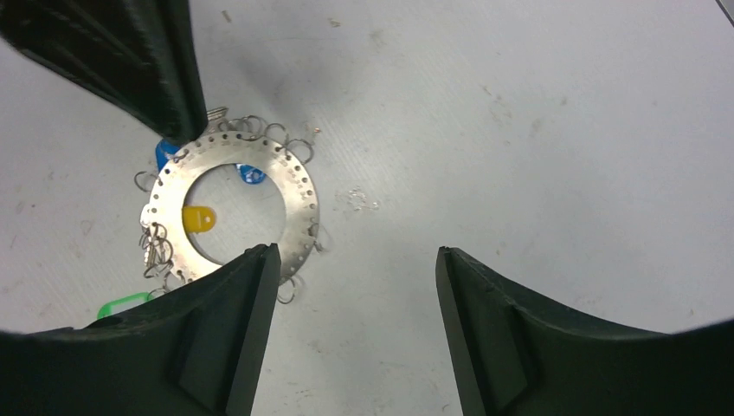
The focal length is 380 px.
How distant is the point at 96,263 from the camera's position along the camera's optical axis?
0.317 meters

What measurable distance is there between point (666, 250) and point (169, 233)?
42.3 centimetres

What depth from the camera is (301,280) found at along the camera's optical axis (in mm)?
317

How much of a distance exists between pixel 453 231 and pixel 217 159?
0.209m

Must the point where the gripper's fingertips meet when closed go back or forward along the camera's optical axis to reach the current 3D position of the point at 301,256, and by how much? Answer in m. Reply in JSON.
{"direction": "forward", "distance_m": 0.167}

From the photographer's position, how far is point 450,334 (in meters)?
0.127

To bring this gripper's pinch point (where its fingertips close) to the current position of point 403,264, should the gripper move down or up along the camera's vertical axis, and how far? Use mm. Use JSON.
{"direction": "down", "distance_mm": 30}

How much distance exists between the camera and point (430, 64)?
318mm

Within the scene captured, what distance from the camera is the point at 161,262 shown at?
1.038ft

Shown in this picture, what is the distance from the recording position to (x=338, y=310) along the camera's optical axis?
12.48 inches

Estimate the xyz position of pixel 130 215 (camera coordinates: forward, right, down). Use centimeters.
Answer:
(31.7, -19.9, 0.7)

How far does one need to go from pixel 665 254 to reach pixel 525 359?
1.098ft

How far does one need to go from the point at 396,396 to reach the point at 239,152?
24.6 cm

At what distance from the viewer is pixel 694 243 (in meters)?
0.317

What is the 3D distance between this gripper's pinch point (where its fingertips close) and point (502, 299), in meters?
0.071

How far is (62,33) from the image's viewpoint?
0.152m

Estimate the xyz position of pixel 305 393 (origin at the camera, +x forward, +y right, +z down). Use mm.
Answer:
(317, -49, 158)

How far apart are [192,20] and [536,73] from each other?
29.6cm

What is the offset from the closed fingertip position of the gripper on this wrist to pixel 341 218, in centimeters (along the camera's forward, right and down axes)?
(16.8, -1.6, -0.9)

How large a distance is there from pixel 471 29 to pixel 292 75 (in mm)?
157

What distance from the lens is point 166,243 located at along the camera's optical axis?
31.6 cm

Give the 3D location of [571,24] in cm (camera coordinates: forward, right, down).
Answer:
(31.8, 17.8, -15.6)
